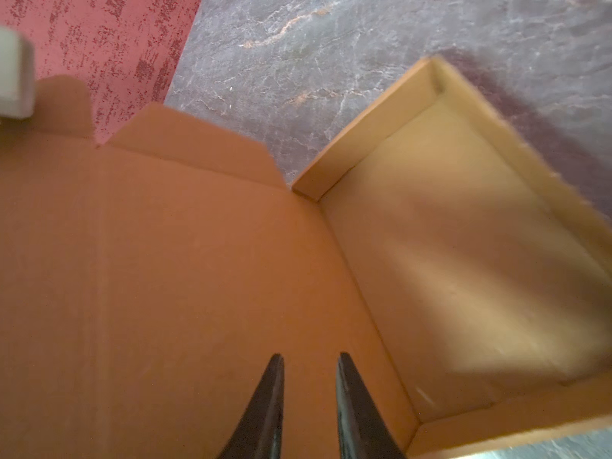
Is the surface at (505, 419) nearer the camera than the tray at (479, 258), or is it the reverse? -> surface at (505, 419)
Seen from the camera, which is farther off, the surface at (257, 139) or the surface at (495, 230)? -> surface at (257, 139)
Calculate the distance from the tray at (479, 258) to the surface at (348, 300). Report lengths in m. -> 0.097
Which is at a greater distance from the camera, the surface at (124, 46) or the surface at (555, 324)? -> surface at (124, 46)
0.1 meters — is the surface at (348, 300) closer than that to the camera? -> no
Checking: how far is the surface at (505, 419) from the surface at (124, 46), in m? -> 0.751
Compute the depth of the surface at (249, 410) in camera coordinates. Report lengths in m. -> 0.069
